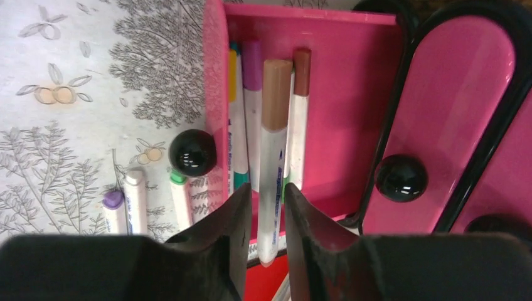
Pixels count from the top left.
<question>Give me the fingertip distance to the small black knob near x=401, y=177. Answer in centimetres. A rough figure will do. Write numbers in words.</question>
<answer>Eight centimetres.</answer>
